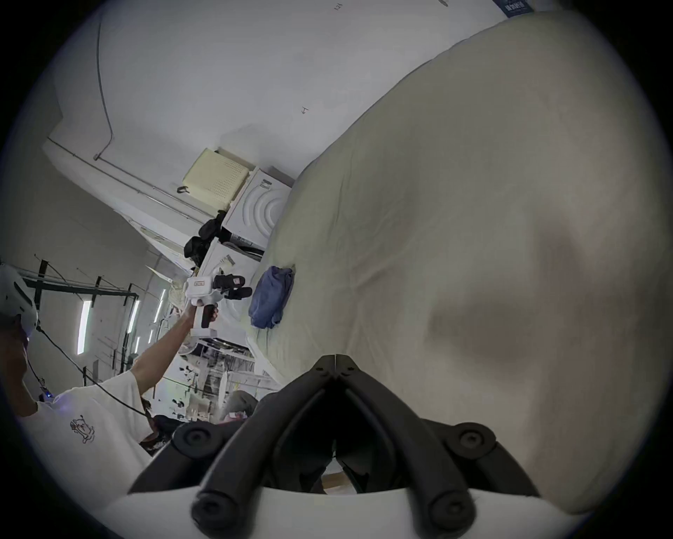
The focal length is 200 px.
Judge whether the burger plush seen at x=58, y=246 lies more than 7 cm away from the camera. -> I can't tell, because I don't see any burger plush.
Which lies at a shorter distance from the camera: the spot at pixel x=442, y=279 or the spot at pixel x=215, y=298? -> Going with the spot at pixel x=442, y=279.
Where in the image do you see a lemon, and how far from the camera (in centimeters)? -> I'd need a view that shows the lemon, and this one doesn't.
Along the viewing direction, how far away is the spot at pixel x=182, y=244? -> Depth: 206.7 cm.
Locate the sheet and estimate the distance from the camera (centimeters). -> x=474, y=219, 16.1 cm
